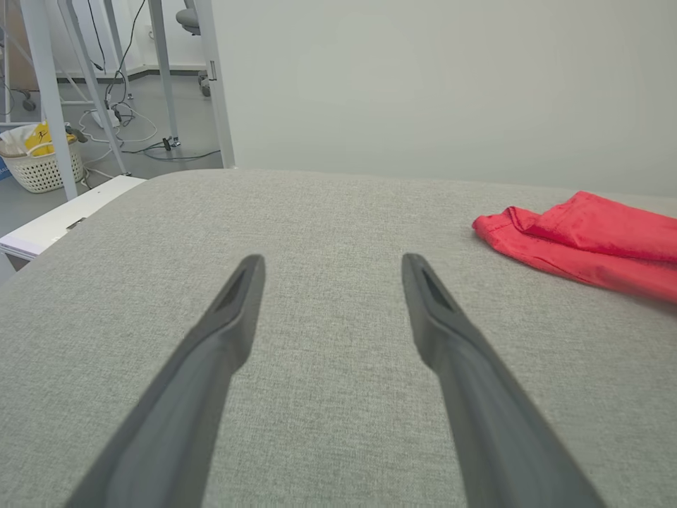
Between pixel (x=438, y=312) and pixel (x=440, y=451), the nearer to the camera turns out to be pixel (x=438, y=312).
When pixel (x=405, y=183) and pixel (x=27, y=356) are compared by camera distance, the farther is pixel (x=405, y=183).
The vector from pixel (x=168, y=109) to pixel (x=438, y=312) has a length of 1.691 meters.
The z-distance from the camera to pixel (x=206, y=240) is 0.317 meters.
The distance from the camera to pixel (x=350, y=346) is 0.227 meters.
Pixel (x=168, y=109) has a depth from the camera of 1.441 meters.
